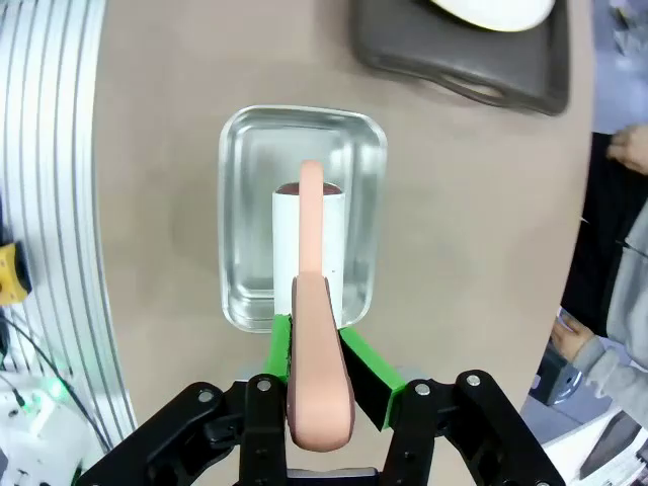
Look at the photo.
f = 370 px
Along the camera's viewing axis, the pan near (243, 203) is 31.8 centimeters out.
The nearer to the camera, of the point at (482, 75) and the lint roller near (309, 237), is the lint roller near (309, 237).
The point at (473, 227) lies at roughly 39.3 centimeters from the camera.
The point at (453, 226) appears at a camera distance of 38.6 centimeters.
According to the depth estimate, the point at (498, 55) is 33.9 centimeters from the camera.
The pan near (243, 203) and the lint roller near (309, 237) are 15.8 centimeters apart.
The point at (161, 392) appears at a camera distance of 35.6 centimeters.
